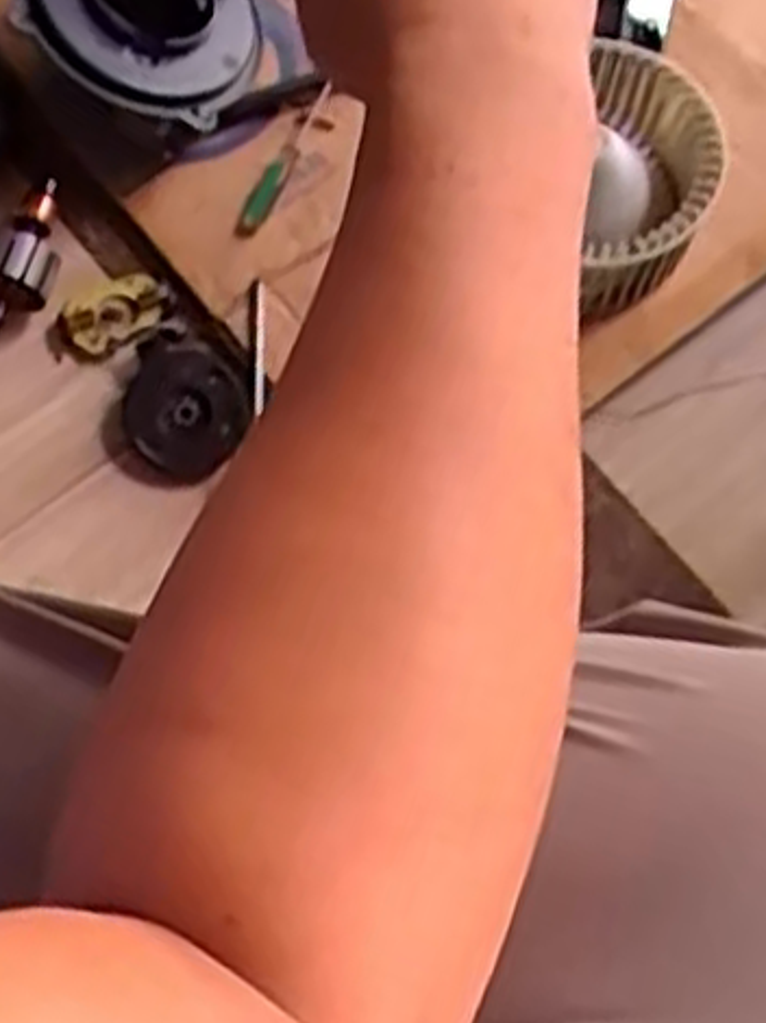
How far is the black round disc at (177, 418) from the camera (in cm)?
79.0
